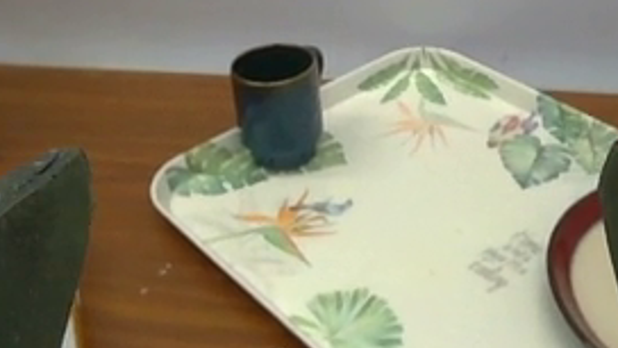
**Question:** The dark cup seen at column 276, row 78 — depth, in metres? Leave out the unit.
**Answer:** 0.681

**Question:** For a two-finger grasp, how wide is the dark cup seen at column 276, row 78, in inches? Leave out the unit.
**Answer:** 2.4

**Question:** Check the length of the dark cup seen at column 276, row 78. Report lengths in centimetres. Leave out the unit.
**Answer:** 9.4

